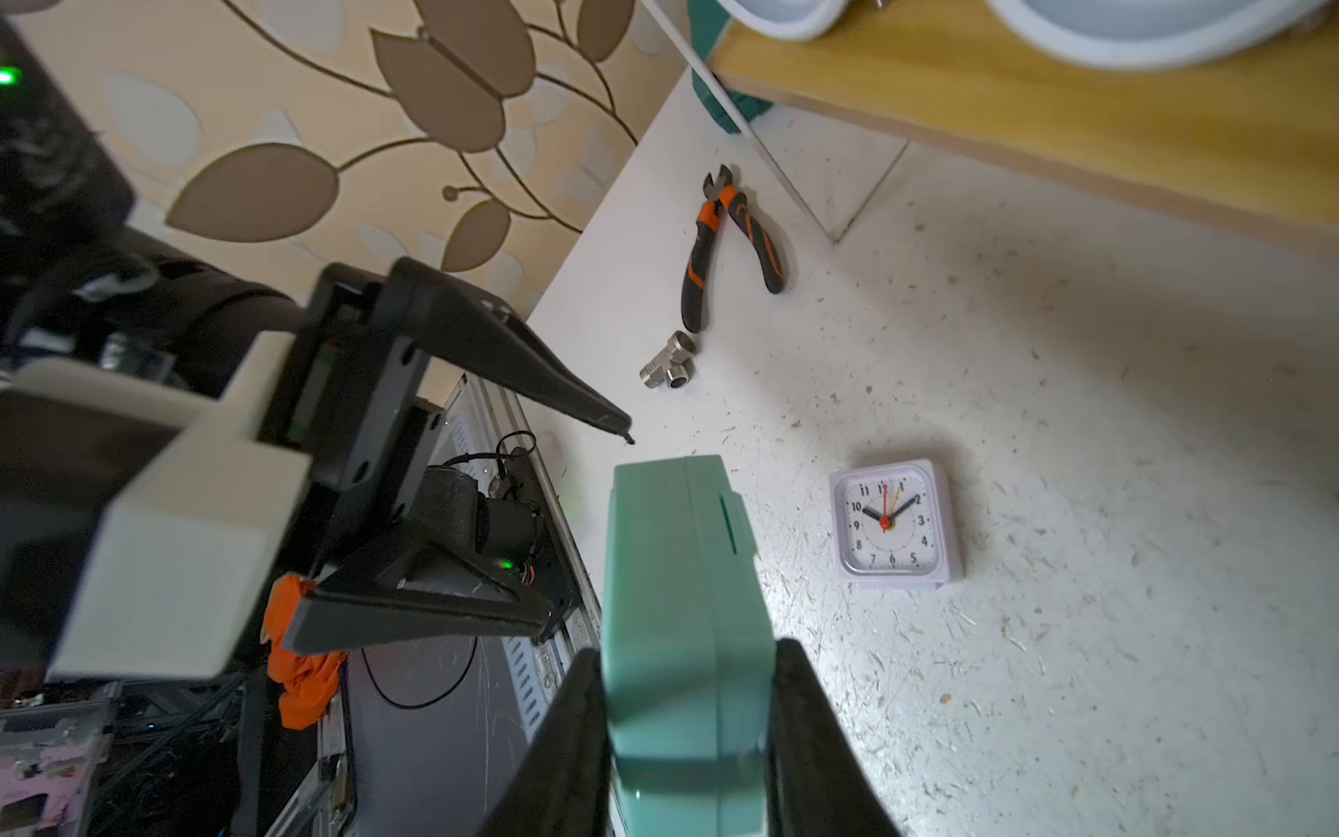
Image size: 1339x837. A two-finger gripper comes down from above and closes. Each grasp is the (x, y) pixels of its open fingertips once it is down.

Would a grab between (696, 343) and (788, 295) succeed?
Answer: No

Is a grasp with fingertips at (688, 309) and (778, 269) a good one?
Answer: No

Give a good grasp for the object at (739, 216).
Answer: [[723, 245], [758, 176]]

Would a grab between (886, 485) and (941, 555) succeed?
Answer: No

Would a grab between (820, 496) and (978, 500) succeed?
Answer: Yes

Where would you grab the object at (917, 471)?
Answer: [[826, 531], [978, 522]]

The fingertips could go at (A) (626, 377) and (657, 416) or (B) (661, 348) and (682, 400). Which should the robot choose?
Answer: B

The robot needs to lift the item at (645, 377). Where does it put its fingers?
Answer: [[660, 342], [683, 406]]

